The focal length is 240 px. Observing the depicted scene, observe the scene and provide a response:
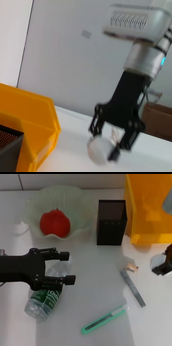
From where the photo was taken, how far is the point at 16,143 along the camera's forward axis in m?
0.33

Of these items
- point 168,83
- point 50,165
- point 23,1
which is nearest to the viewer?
point 50,165

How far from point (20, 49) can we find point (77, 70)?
206mm

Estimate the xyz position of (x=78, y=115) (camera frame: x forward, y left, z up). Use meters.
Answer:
(0.797, 0.024, -0.099)

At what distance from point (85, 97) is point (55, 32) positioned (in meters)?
0.24

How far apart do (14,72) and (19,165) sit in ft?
1.67

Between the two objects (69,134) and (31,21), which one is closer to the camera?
(69,134)

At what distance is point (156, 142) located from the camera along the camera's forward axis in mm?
735

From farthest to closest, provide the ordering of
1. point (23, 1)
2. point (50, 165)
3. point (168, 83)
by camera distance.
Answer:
1. point (168, 83)
2. point (23, 1)
3. point (50, 165)

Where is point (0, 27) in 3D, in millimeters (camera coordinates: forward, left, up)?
(686, 235, 163)

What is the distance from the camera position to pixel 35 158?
381 millimetres

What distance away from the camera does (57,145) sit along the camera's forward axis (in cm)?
56.5

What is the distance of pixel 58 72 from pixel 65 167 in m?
0.43

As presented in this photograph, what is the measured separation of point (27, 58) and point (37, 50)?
0.05m

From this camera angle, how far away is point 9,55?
77.3cm

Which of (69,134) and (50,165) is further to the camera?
(69,134)

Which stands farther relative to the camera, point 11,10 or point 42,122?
point 11,10

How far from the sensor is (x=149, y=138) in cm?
76.1

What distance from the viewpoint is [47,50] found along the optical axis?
851 mm

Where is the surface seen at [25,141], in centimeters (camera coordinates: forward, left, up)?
(36.4, 9.0, -8.3)

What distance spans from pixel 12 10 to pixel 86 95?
14.07 inches

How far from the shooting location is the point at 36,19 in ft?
2.76

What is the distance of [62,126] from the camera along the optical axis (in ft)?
2.23
